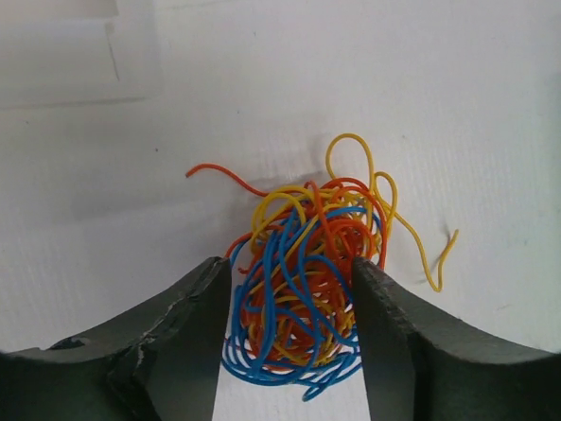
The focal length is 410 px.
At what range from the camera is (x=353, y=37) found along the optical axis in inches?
7.92

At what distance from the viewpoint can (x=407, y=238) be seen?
21.3 centimetres

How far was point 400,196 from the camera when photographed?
0.21 metres

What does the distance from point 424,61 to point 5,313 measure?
0.23m

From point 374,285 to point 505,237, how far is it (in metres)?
0.15

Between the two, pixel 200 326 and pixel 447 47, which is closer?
pixel 200 326

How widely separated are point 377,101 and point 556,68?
111mm

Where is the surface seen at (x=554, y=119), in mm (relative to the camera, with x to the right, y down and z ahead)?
(157, -52, 226)

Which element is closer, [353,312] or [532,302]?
[353,312]

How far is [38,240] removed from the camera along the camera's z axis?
0.18 metres

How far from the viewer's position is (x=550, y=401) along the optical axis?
0.127ft

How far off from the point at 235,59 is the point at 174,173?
0.197 ft

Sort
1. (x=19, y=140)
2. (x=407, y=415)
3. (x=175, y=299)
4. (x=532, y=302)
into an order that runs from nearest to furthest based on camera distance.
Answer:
(x=407, y=415) → (x=175, y=299) → (x=19, y=140) → (x=532, y=302)

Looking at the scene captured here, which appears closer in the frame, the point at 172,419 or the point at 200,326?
the point at 172,419

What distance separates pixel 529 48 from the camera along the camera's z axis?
0.22m

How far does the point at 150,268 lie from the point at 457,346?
0.15 m

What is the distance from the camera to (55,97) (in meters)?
0.18

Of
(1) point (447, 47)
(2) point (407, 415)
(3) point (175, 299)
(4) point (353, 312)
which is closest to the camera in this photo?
(2) point (407, 415)

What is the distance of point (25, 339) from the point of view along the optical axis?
179 mm

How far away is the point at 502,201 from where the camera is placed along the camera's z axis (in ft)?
0.73

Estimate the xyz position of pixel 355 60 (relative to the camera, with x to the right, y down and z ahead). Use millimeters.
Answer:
(37, -75, 202)

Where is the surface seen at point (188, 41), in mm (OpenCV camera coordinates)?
(-42, -77, 187)

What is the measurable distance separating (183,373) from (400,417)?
0.157 feet
